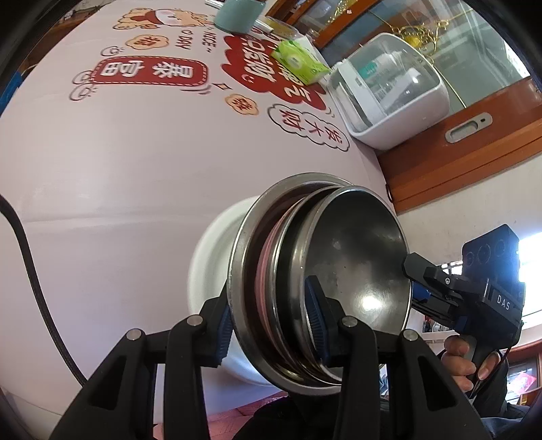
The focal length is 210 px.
The spot at (200, 203) lies at roughly 21.7 cm from the camera.
Comparing how far the pink table cover near (135, 161) and the green tissue pack near (298, 61) are from the camera, the farther is the green tissue pack.
The range from the camera to the spot at (355, 175) is 40.5 cm.
The distance from the camera to the spot at (340, 316) is 7.6 cm.
The picture puts the spot at (123, 255) at a depth of 16.0 cm.
The camera depth at the spot at (419, 275) is 12.1 cm.
The spot at (317, 323) lies at roughly 7.9 cm from the camera.
In this image, the depth of the spot at (109, 232) is roughly 15.7 cm.
